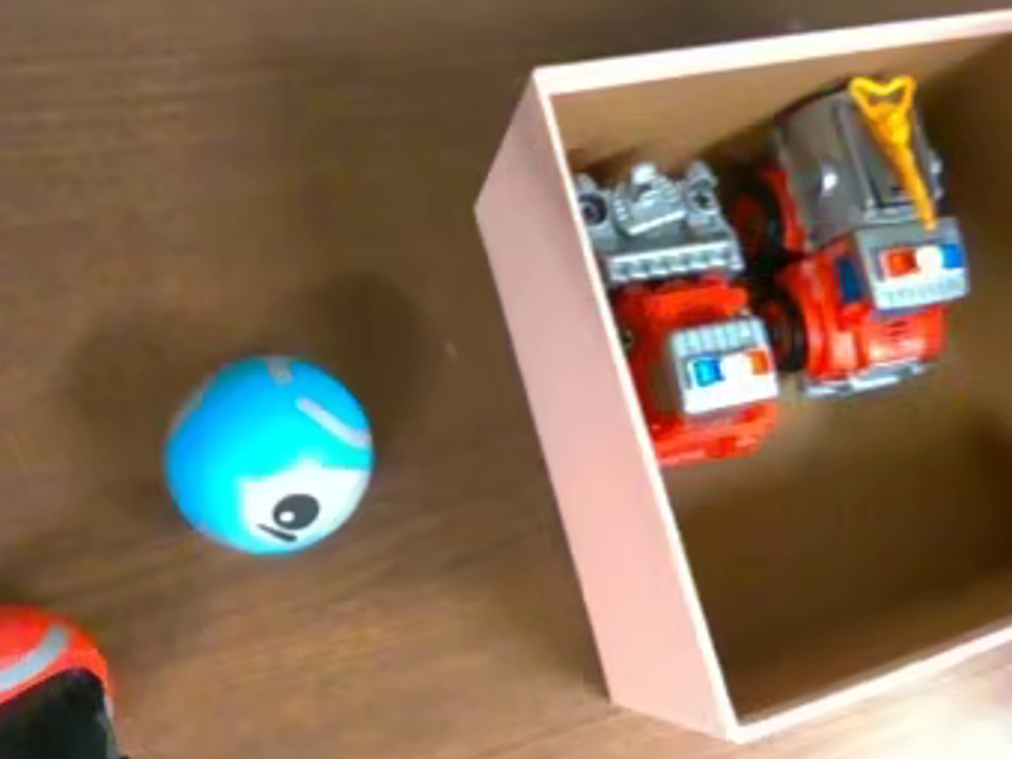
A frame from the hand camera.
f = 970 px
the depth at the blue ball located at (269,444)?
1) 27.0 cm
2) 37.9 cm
1)
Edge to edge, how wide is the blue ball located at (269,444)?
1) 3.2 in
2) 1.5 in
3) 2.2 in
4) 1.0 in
3)
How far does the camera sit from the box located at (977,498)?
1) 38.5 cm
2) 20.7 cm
1)
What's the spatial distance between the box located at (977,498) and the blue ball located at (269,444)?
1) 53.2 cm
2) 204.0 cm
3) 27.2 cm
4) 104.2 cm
3)
